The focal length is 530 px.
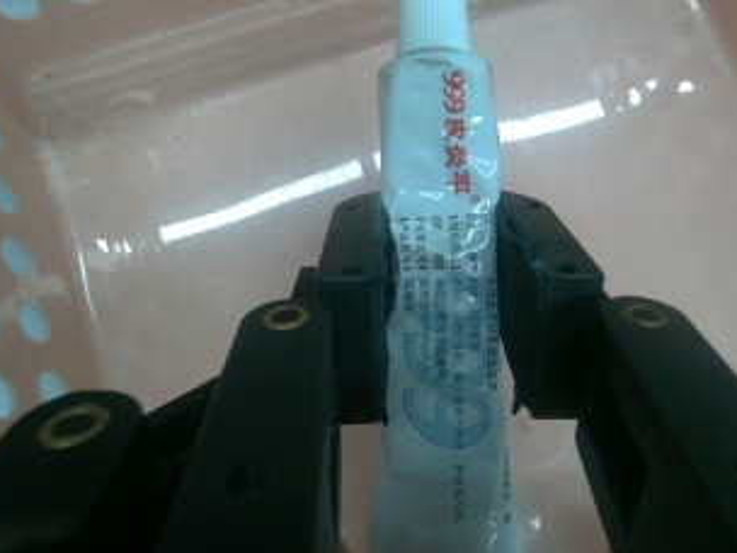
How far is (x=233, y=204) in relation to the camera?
0.144m

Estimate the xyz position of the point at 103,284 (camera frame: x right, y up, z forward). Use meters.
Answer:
(-0.068, -0.002, 0.141)

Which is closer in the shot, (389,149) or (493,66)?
(389,149)

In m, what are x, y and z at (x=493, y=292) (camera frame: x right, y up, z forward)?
(0.023, -0.003, 0.096)

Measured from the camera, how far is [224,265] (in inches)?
5.57

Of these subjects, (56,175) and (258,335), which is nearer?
(258,335)

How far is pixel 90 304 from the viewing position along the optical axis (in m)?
0.140

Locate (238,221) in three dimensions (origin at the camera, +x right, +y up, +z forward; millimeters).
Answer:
(-34, 15, 143)

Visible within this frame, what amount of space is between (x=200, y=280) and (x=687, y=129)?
0.142 m

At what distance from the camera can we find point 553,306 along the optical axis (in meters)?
0.079

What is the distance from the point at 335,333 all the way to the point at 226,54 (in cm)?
10.4

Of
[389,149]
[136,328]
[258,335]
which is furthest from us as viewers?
[136,328]

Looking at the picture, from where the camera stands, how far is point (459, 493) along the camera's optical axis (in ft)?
0.294

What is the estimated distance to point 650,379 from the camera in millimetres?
62

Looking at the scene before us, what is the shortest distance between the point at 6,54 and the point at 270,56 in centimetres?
6.4

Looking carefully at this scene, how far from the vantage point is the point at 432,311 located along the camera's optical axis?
0.096 m

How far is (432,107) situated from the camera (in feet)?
0.312

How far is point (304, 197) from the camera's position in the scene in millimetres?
144

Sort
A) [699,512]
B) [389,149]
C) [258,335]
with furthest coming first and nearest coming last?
[389,149] > [258,335] > [699,512]

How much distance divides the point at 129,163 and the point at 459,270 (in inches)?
3.90

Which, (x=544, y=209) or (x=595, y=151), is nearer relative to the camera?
(x=544, y=209)

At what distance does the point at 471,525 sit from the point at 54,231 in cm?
12.2

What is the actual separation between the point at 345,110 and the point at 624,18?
0.288 ft
